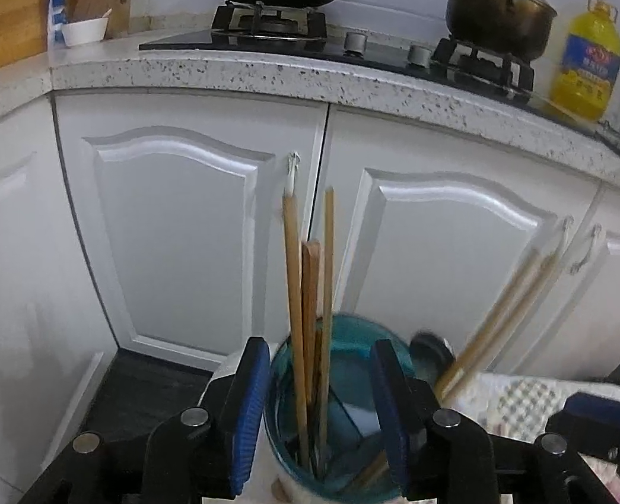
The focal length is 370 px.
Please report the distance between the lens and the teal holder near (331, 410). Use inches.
9.7 in
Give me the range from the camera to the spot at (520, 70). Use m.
0.613 m
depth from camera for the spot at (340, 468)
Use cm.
21.2 cm
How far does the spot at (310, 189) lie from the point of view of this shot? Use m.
0.514 m
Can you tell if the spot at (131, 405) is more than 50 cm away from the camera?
Yep
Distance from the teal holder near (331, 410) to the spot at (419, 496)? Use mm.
190 mm
